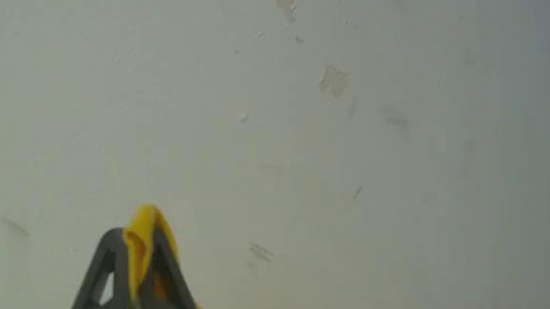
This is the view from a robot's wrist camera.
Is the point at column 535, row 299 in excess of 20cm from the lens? yes
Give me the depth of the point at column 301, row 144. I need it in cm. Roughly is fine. ~27cm
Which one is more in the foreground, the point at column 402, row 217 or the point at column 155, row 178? the point at column 155, row 178
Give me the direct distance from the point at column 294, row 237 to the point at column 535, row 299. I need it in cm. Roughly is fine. ~16cm
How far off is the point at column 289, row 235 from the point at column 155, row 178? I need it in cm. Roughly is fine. ~8cm
